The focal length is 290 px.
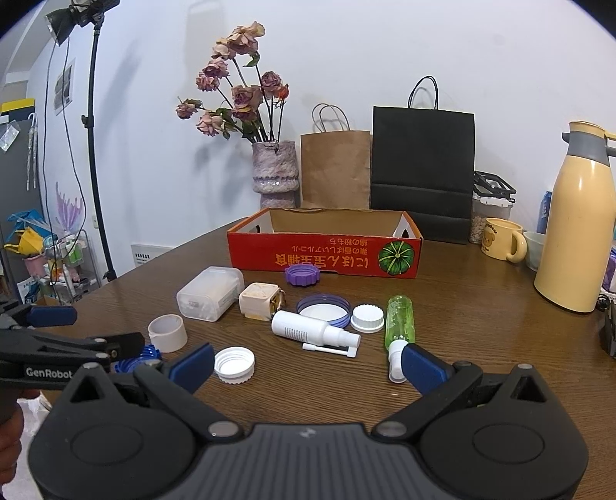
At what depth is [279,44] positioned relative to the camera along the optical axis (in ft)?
2.228

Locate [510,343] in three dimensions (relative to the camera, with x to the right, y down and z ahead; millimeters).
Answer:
(249, 81, 284)

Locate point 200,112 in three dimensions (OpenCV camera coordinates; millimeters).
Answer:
(-405, -612, 875)

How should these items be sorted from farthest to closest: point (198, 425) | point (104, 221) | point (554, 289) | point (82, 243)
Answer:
1. point (82, 243)
2. point (104, 221)
3. point (554, 289)
4. point (198, 425)

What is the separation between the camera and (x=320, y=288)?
0.437 metres

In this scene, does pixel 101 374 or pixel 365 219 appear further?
pixel 365 219

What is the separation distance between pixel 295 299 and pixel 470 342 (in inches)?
9.58

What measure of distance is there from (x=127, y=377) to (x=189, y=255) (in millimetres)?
580

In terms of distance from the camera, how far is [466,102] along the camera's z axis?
583 mm

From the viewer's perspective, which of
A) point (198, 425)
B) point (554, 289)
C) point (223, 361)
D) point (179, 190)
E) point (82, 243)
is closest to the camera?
point (198, 425)

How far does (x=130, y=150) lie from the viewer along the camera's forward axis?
1057 mm

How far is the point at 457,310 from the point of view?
14.33 inches

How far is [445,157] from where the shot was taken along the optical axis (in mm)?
578

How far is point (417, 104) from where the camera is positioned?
2.097 feet

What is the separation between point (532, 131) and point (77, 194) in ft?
7.611

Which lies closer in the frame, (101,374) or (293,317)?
(101,374)

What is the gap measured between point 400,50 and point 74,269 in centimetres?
205.8

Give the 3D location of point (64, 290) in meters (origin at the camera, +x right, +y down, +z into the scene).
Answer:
(-1.596, 0.078, 1.358)

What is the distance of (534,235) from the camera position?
506mm

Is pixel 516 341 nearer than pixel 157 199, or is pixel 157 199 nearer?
pixel 516 341

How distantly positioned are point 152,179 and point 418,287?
1.165 meters

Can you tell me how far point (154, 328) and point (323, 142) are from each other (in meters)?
0.651

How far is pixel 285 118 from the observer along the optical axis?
786 mm
